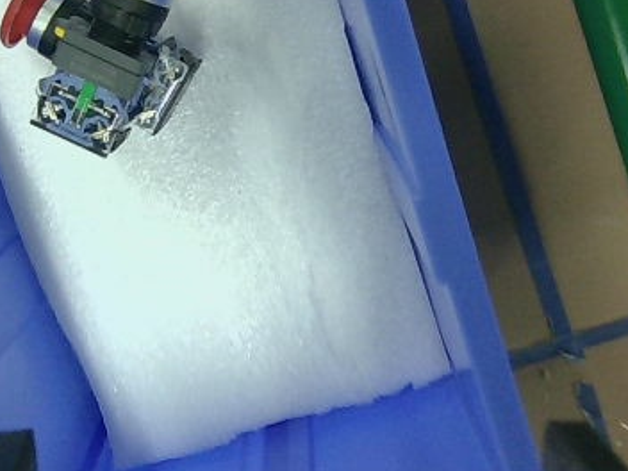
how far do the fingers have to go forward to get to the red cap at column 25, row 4 ~0.181 m
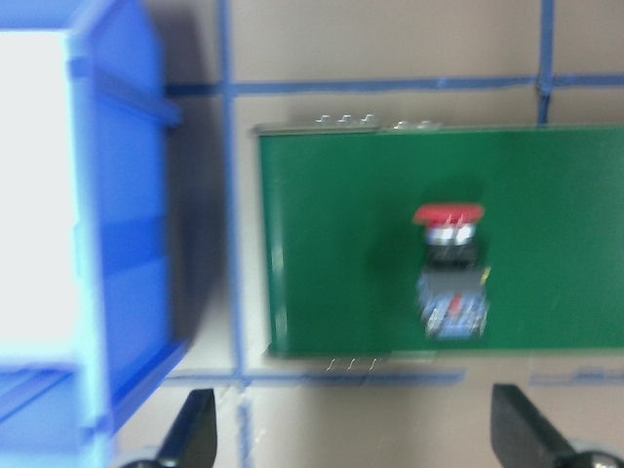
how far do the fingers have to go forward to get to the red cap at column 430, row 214 ~0.136 m
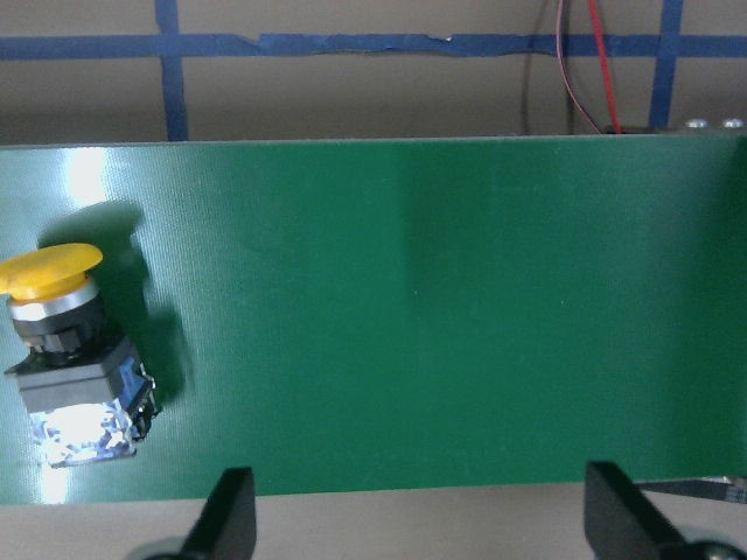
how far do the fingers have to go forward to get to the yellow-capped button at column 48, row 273 ~0.032 m
